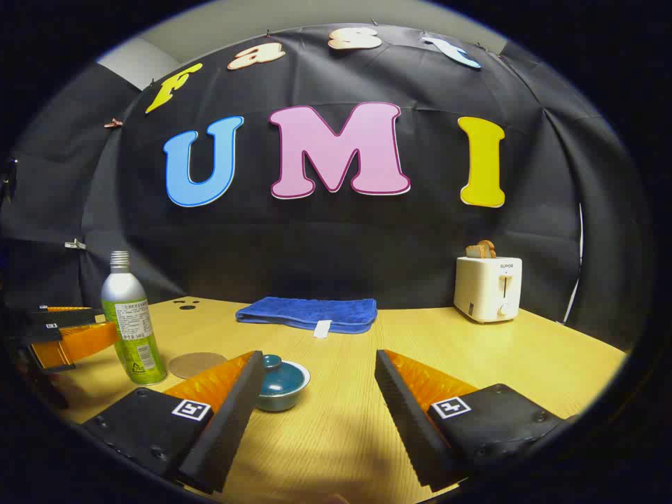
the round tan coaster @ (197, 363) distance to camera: 23.7 centimetres
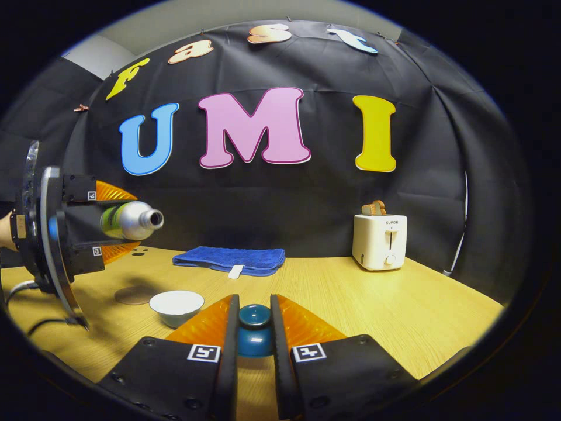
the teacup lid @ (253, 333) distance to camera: 9.2 centimetres
